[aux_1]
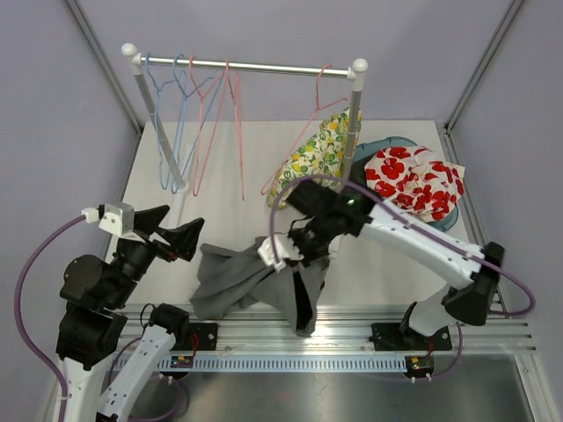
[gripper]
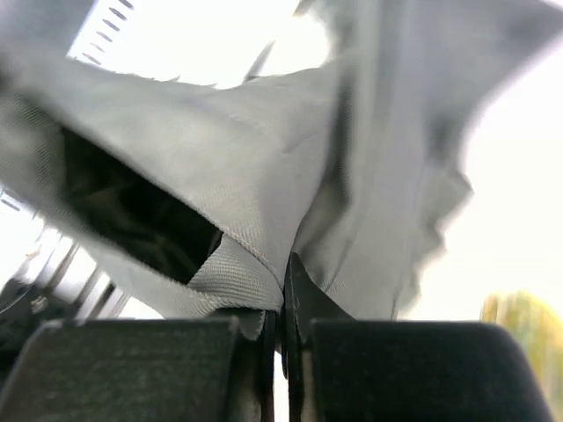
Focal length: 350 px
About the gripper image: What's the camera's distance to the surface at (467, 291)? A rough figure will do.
0.41 m
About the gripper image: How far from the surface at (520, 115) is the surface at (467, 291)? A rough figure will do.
0.21 m
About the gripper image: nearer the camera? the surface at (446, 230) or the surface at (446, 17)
the surface at (446, 17)
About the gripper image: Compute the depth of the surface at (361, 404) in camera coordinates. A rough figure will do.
0.03 m
